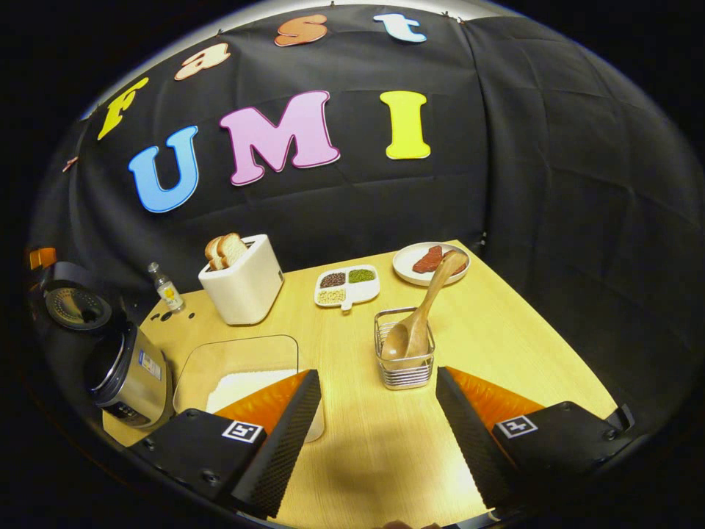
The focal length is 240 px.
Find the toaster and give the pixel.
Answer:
(243, 283)

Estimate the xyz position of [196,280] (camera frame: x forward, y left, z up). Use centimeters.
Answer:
(73.8, 58.5, -6.1)

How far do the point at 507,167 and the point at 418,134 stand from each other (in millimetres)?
376

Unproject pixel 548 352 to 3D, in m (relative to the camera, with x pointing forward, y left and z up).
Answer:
(0.260, -0.316, -0.164)

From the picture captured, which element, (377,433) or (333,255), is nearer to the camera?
(377,433)

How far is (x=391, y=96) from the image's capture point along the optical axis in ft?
1.93

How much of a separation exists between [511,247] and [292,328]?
863mm

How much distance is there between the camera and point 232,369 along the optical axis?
33.3cm

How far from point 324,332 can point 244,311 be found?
194mm

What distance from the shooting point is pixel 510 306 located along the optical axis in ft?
1.26

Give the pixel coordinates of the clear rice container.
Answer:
(235, 366)

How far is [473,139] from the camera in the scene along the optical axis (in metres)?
0.70

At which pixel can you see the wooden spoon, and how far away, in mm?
[421, 316], 288 mm

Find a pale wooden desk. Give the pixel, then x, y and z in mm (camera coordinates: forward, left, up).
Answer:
[492, 338], at (330, -233, -142)

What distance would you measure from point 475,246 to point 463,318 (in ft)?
2.12

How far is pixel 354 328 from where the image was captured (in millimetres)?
435

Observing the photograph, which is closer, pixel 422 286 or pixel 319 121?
pixel 422 286

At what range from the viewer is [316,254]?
2.609 feet

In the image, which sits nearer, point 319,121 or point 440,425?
point 440,425

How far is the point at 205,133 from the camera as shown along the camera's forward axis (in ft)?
1.74

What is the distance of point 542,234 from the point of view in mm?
647

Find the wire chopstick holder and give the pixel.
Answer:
(406, 365)
